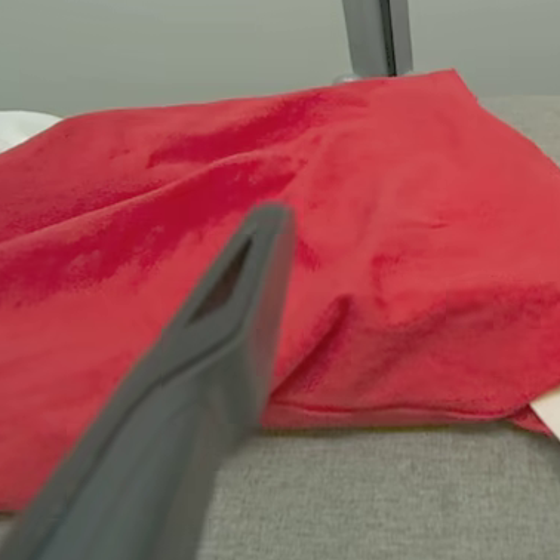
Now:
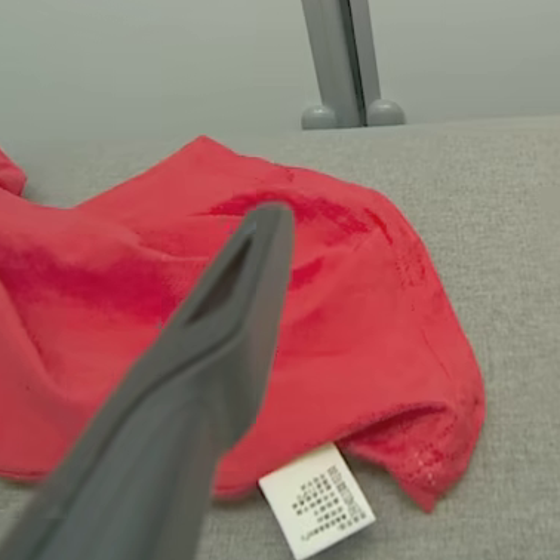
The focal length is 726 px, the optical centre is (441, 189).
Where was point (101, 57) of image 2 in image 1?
[130, 14]
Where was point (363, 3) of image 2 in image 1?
out of view
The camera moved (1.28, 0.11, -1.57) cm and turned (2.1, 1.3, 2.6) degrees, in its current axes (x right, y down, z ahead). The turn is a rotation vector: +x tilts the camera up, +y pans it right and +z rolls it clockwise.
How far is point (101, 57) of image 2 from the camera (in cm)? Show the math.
Match in image 1: (130, 14)
Lens distortion: small
Without the rotation = (130, 14) rotated by (-2.1, -1.3, -2.6) degrees = (106, 55)
Shift in x = 106 − 101 = 5 px, too small to triangulate
Depth ≈ 75.0 cm
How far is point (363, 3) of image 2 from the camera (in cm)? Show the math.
Match in image 1: out of view, so can't triangulate
Depth ≈ 71.4 cm
